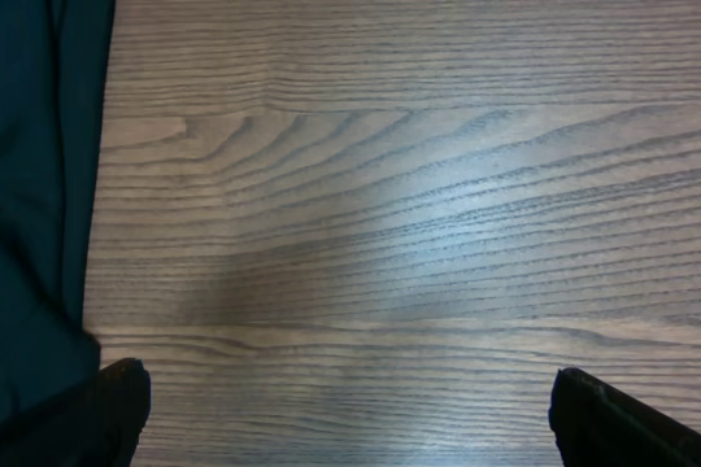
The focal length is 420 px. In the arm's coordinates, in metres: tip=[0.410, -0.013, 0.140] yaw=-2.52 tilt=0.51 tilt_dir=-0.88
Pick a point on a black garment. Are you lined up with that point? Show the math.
Black garment: at (21, 47)
Going straight down, the gripper lands at: (361, 306)
Offset right in the picture ≈ -0.194 m
Offset up in the picture ≈ 0.146 m
Picture right, in the arm's axes = (cos(yaw), sin(yaw)) = (cos(-2.52), sin(-2.52)) = (-0.813, -0.582)
Picture up, in the arm's axes = (-sin(yaw), cos(yaw)) = (0.582, -0.813)
Move = offset right · picture right + offset up · picture up = -0.194 · (-0.813, -0.582) + 0.146 · (0.582, -0.813) = (0.243, -0.006) m
Target = tip + move = (0.410, -0.013) + (0.243, -0.006) = (0.653, -0.019) m
Distance to move = √(0.243² + (-0.006)²) = 0.243 m
Lined up (within 0.02 m)? 0.243 ≥ 0.02, so no
